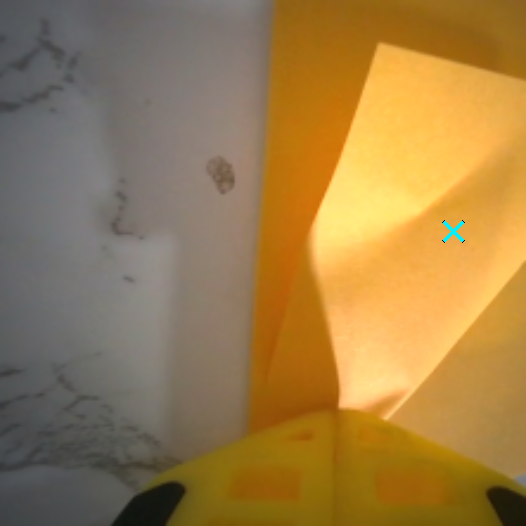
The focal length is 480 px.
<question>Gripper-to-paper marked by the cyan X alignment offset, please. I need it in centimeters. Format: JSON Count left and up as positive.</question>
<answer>{"left_cm": -2.3, "up_cm": 3.6}</answer>
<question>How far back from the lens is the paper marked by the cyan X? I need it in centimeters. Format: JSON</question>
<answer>{"value_cm": 9.4}</answer>
